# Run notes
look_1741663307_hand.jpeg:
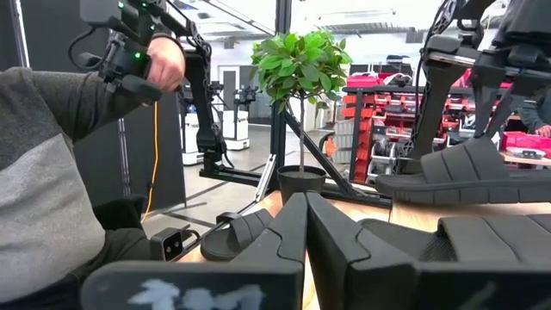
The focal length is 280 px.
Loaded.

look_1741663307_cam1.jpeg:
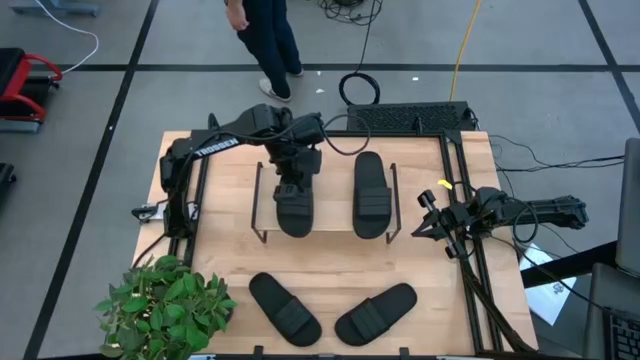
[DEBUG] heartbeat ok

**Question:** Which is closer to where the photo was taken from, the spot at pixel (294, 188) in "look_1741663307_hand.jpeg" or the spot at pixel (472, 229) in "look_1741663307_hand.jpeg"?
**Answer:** The spot at pixel (472, 229) in "look_1741663307_hand.jpeg"

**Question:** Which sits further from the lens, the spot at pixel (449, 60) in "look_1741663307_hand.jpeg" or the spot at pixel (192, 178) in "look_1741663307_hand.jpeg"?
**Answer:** The spot at pixel (192, 178) in "look_1741663307_hand.jpeg"

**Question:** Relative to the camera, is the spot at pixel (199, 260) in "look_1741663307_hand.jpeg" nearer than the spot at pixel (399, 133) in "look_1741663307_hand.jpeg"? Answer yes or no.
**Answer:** Yes

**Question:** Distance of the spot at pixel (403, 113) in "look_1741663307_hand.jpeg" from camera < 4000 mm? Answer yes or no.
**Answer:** Yes

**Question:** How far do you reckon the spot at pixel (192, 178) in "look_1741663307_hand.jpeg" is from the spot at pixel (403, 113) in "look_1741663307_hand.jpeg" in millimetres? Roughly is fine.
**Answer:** Approximately 2570 mm

